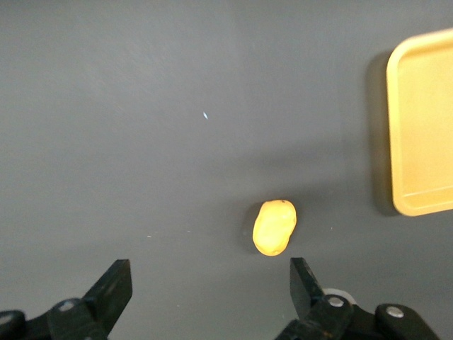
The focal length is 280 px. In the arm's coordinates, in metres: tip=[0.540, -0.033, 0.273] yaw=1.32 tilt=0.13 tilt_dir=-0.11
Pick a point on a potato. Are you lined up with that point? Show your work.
Potato: at (273, 226)
Going straight down, the gripper lands at: (218, 175)
Offset right in the image ≈ 0.080 m
Offset up in the image ≈ -0.072 m
Image right, in the arm's axes = (cos(yaw), sin(yaw)) = (cos(1.32), sin(1.32)) = (0.248, 0.969)
Image up, in the arm's axes = (-sin(yaw), cos(yaw)) = (-0.969, 0.248)
Move = offset right × image right + offset up × image up = 0.080 × (0.248, 0.969) + (-0.072) × (-0.969, 0.248) = (0.090, 0.060) m
Target = tip + move = (0.540, -0.033) + (0.090, 0.060) = (0.630, 0.027) m
Length of the move = √(0.090² + 0.060²) = 0.108 m
Lined up (within 0.02 m)? 0.108 ≥ 0.02, so no
